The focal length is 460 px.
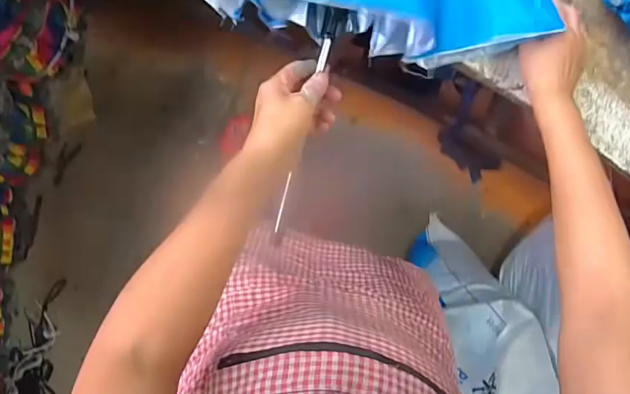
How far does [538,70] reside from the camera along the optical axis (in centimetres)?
39.3

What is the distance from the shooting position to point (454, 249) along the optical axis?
119.7 cm

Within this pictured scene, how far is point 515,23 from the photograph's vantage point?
380 millimetres

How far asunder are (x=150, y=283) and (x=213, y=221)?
69mm

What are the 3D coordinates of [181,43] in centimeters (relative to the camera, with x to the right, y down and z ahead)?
(-34.7, -40.0, 110.1)

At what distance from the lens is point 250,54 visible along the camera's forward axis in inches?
45.33

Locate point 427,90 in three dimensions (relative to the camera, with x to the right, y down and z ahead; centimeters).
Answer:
(30.6, -28.8, 118.7)

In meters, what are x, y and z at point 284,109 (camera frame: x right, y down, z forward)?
(-0.027, -0.077, 0.396)

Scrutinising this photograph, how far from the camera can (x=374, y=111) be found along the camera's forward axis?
1.197m

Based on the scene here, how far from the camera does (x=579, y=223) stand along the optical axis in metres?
0.335

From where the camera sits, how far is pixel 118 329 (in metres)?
0.300

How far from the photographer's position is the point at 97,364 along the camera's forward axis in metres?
0.281

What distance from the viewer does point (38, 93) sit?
3.521 feet
